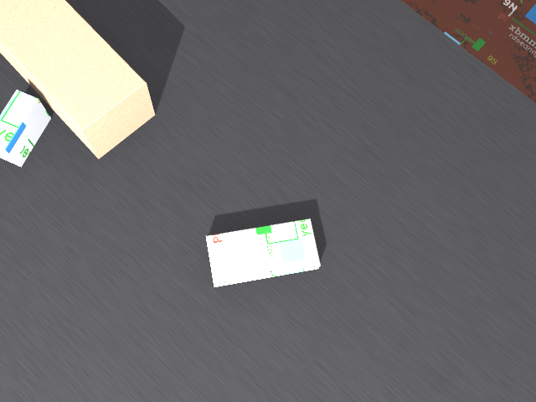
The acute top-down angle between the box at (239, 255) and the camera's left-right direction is 11°.
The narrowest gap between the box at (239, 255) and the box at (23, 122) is 209mm.
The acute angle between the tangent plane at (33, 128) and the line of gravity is 0°.
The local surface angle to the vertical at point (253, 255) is 90°.
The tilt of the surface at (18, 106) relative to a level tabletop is 0°.
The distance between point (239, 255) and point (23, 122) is 252mm.
